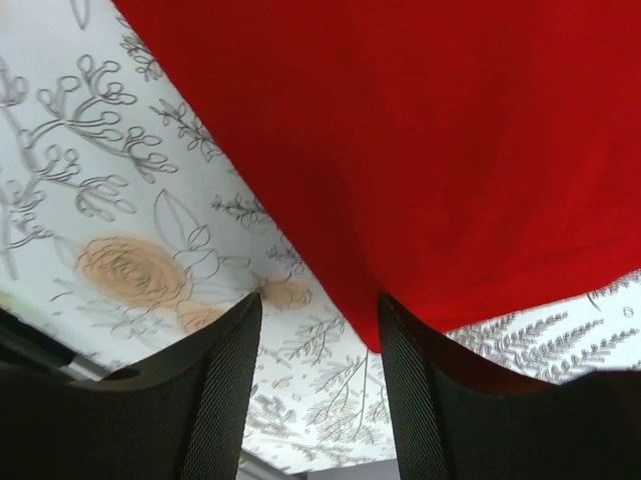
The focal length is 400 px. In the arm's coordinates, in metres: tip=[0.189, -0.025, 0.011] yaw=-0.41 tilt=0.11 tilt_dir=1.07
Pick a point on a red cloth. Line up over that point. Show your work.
Red cloth: pixel (442, 150)
Where the gripper would land: (317, 290)
Offset right in the image: about 0.036 m
Offset up in the image: about 0.061 m
Image right, in the arm's axes = (cos(yaw), sin(yaw)) = (cos(-0.41), sin(-0.41)) = (0.917, -0.399)
Image up, in the arm's axes = (-sin(yaw), cos(yaw)) = (0.399, 0.917)
Move = offset right * image right + offset up * image up = 0.036 * (0.917, -0.399) + 0.061 * (0.399, 0.917) = (0.057, 0.042) m
Target = tip + move = (0.189, -0.025) + (0.057, 0.042) = (0.246, 0.017) m
Distance to move = sqrt(0.057^2 + 0.042^2) = 0.071 m
Already lined up (within 0.02 m)? 0.071 >= 0.02, so no
